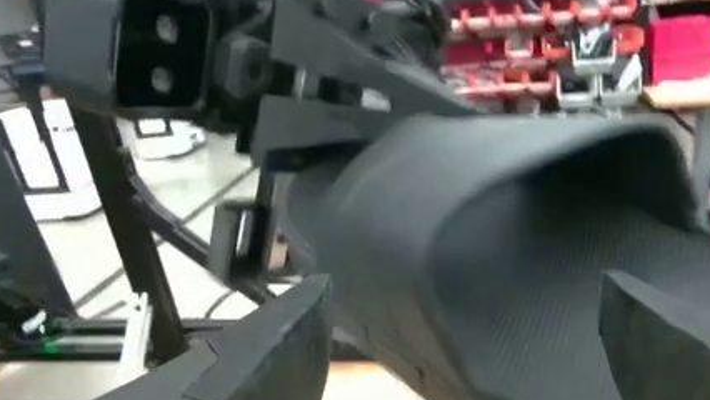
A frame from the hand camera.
depth of the slide at (545, 249): 16.0 cm
est. distance pixel (525, 227) to pixel (269, 72): 11.9 cm
front-most of pixel (525, 227), pixel (484, 19): pixel (525, 227)
measured distance the slide at (545, 249) to pixel (475, 32): 212.7 cm
